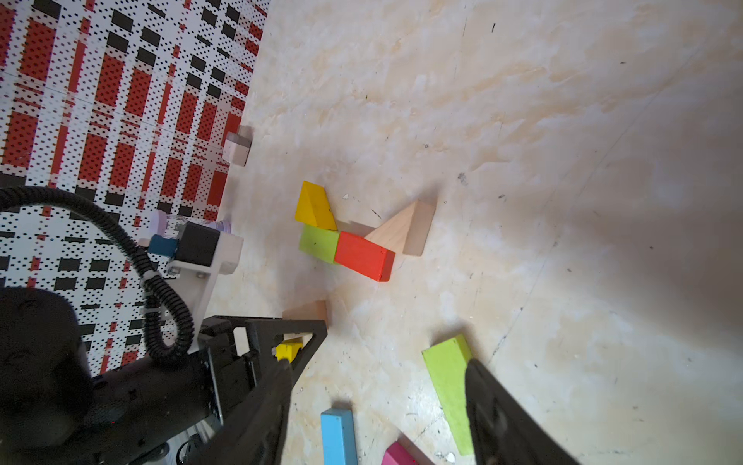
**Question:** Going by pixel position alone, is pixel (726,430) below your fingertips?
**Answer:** Yes

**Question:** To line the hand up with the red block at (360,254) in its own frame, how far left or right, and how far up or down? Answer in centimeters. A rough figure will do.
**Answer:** Left by 1cm / down by 4cm

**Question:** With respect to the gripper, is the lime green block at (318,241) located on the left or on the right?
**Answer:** Left

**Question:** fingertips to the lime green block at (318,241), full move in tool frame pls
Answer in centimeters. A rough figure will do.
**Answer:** Left by 6cm / down by 5cm / forward by 18cm

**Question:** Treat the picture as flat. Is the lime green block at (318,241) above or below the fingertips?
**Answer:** Above

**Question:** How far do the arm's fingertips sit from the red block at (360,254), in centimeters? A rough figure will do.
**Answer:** Approx. 15cm

